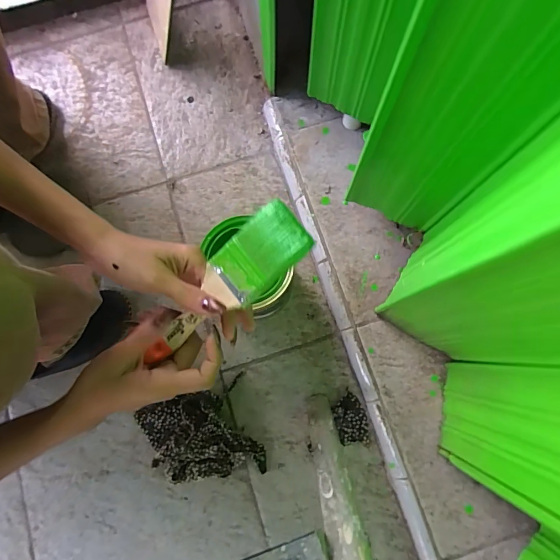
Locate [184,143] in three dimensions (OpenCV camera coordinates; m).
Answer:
(-0.147, -0.210, 0.598)

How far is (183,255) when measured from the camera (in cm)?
32.5

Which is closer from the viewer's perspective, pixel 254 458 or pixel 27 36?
pixel 254 458

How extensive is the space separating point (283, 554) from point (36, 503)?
412mm

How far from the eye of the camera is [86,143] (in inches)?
23.63

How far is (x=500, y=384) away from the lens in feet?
1.218

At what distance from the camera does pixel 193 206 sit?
0.583 m

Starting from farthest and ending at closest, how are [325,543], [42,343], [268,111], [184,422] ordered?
[268,111] > [184,422] > [42,343] > [325,543]

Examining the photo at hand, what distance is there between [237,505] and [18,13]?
80.3cm

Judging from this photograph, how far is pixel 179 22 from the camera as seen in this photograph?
0.630 meters

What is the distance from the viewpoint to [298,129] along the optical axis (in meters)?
0.572

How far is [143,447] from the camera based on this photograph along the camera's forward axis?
523 millimetres

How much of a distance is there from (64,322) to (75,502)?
0.276 meters

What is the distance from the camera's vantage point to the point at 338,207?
1.799 ft

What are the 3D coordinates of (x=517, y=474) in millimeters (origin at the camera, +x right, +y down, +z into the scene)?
(199, 162, 324)

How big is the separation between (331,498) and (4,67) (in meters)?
0.577

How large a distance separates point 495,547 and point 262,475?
0.293 m

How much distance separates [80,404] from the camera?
31.8 cm

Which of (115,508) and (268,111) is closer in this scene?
(115,508)

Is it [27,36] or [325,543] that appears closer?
[325,543]

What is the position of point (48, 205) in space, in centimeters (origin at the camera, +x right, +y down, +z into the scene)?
(-19.3, -6.2, 32.3)

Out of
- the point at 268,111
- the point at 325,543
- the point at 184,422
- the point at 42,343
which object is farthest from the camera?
the point at 268,111

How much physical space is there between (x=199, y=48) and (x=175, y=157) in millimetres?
191
